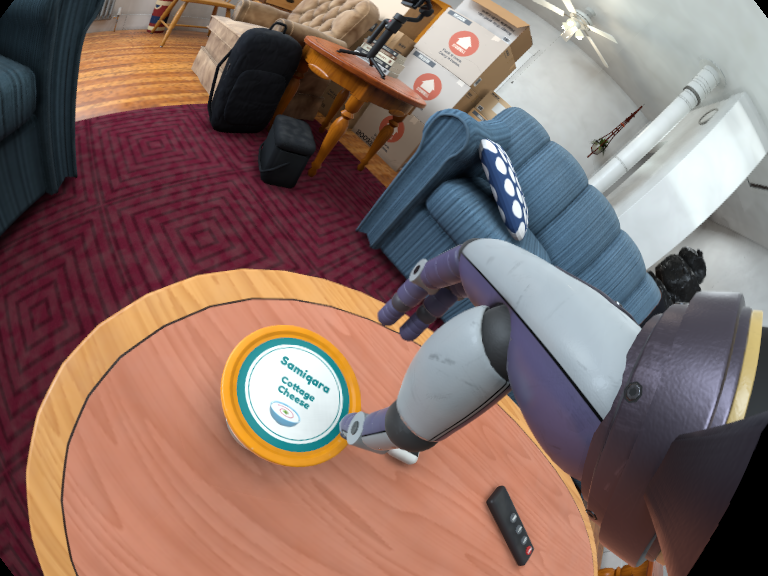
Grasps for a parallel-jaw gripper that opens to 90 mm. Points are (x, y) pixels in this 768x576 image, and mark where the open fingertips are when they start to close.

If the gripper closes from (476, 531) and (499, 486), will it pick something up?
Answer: No

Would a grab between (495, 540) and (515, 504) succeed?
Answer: Yes

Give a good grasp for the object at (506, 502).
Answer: [[498, 548], [515, 503]]

